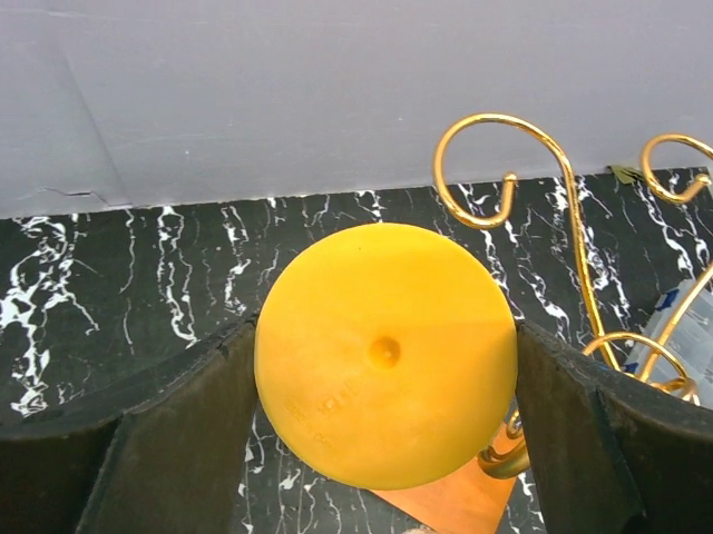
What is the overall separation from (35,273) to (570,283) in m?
0.565

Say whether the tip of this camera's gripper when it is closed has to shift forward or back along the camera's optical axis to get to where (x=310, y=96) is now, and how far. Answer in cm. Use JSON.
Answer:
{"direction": "forward", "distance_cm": 25.3}

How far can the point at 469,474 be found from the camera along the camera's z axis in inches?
17.55

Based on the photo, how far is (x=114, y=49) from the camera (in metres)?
0.330

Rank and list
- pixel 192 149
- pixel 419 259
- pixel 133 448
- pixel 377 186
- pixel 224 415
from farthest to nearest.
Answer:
pixel 377 186 → pixel 192 149 → pixel 419 259 → pixel 224 415 → pixel 133 448

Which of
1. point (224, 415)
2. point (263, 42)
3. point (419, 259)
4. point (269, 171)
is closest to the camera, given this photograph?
point (224, 415)

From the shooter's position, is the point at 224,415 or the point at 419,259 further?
the point at 419,259

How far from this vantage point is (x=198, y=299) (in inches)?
19.00

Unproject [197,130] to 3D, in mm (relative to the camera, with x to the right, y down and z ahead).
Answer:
(-133, -115, 417)

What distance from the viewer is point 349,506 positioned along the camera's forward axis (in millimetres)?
439

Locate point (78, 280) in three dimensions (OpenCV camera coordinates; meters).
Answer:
(-0.259, 0.013, 0.470)

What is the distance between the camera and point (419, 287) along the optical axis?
0.136 m

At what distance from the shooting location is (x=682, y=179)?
0.657 metres

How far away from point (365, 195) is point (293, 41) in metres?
0.230

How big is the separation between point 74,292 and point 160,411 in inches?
17.43

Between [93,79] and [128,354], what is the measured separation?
0.236 meters

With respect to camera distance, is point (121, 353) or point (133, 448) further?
point (121, 353)

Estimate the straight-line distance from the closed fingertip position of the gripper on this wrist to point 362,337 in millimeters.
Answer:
16

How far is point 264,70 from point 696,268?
1.951 ft

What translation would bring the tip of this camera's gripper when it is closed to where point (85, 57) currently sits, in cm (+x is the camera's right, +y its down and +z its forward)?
(-18.9, -15.8, 18.3)

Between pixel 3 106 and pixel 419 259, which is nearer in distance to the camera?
pixel 419 259

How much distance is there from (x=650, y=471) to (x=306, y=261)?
98mm

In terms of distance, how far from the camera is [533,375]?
0.406ft

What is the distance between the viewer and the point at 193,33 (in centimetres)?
32.8

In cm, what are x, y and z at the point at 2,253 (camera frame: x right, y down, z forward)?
(-32.5, -1.3, 46.7)

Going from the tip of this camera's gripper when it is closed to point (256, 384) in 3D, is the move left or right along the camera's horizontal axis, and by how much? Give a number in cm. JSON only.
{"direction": "left", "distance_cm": 3.7}

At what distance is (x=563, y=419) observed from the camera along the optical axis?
0.101 metres
